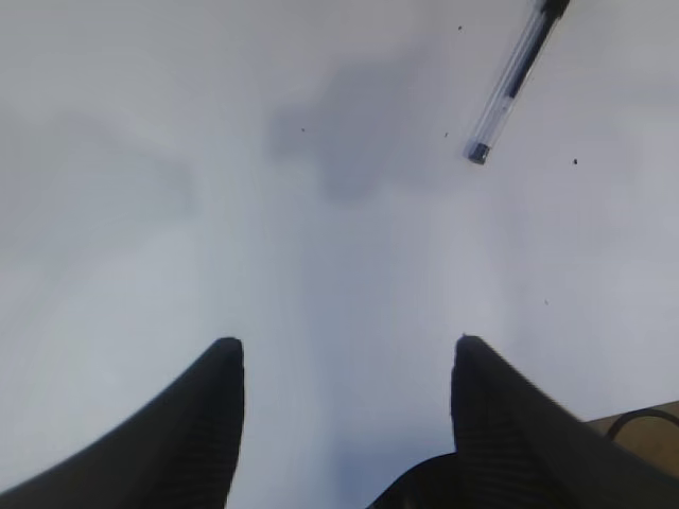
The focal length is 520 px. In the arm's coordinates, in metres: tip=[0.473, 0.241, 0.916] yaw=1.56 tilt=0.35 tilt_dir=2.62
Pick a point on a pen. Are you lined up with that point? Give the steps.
Pen: pixel (543, 20)
Going straight down, the gripper lands at: (294, 283)
Error right in the image ≈ 0.125 m
Error up in the image ≈ 0.133 m
Image right, in the arm's axes = (cos(yaw), sin(yaw)) = (cos(1.56), sin(1.56)) = (0.011, 1.000)
Image up, in the arm's axes = (-sin(yaw), cos(yaw)) = (-1.000, 0.011)
Move = error right × image right + error up × image up = 0.125 × (0.011, 1.000) + 0.133 × (-1.000, 0.011) = (-0.132, 0.126) m
Goal = tip + move = (0.473, 0.241) + (-0.132, 0.126) = (0.341, 0.367) m
Distance to move = √((-0.132)² + 0.126²) = 0.182 m
Lined up (within 0.02 m)? 0.182 ≥ 0.02, so no
